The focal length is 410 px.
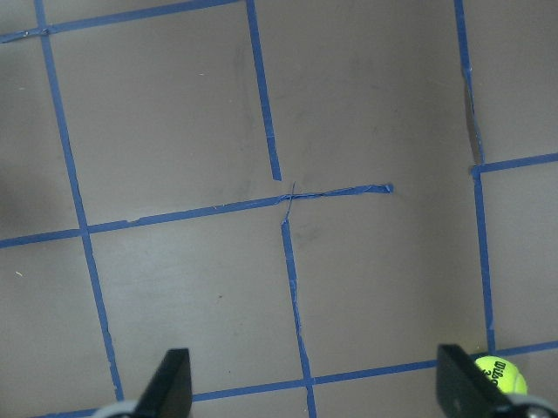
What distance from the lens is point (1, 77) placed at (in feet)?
1.557

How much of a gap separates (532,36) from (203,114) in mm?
396

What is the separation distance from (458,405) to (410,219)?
389 mm

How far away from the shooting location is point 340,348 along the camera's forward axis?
1.717 ft

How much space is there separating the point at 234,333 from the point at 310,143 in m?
0.259

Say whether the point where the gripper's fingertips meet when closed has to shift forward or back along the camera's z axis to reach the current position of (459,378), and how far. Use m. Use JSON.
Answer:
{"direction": "back", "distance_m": 0.033}

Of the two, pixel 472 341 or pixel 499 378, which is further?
pixel 472 341

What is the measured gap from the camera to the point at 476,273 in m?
0.510

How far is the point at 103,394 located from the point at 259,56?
47.5 cm

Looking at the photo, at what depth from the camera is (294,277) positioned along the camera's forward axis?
51.0cm

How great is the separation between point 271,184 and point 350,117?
0.123 meters

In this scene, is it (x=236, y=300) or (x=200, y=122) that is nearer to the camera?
(x=200, y=122)

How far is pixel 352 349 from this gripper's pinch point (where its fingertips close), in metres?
0.392

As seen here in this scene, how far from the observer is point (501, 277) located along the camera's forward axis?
1.673 feet

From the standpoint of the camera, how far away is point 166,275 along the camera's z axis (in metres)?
0.509

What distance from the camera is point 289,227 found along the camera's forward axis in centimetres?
50.1

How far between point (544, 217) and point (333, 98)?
0.984 ft

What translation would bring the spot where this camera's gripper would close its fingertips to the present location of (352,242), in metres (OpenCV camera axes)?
(0.078, -0.018, 0.343)

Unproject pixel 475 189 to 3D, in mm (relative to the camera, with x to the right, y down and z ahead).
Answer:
(239, -26, 495)

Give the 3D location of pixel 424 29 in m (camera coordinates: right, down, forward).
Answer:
(0.167, -0.211, 0.469)

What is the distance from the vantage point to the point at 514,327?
1.705ft

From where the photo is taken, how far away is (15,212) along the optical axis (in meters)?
0.497

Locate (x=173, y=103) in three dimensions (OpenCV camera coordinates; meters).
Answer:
(-0.127, -0.127, 0.479)

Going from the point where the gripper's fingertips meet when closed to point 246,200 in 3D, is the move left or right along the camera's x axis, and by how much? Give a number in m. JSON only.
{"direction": "left", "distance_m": 0.054}

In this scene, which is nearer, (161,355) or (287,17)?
(287,17)
